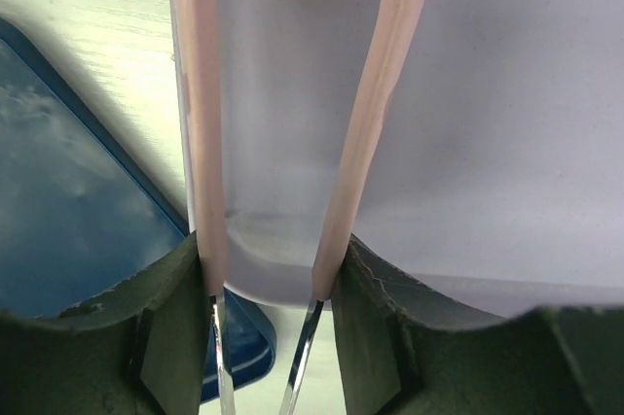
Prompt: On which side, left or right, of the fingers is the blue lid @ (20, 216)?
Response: Left.

